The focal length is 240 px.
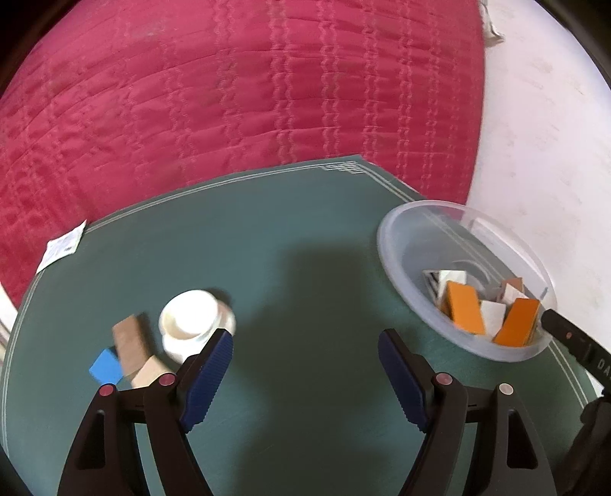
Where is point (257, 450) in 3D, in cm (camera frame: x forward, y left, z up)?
(11.4, 3.2, -11.6)

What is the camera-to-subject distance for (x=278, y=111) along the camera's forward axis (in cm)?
38.3

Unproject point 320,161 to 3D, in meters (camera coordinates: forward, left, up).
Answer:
(0.460, -0.028, 0.224)

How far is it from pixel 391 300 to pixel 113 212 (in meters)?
0.533

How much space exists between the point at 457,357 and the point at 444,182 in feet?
2.151

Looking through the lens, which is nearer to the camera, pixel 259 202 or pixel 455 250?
pixel 455 250

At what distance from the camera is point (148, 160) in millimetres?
344

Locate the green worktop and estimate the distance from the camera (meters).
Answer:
[305, 266], 0.237 meters

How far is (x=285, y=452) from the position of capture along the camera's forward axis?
114 millimetres

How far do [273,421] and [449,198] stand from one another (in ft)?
2.654

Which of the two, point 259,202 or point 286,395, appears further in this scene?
point 259,202

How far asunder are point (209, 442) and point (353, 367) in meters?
0.115

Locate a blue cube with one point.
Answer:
(105, 367)

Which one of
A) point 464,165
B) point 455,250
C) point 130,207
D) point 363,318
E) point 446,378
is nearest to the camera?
point 446,378

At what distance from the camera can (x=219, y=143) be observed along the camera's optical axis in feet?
1.262

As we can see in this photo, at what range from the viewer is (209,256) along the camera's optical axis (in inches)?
9.88

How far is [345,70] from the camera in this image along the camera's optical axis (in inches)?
13.83

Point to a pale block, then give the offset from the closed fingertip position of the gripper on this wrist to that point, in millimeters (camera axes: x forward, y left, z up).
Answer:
(150, 371), offset (0, 113, -40)

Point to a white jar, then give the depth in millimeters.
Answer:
(193, 314), 166 millimeters

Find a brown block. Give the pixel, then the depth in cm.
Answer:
(130,342), 15.2 cm

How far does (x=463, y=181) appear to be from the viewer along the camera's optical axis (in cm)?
64.6

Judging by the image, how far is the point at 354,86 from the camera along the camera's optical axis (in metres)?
0.382
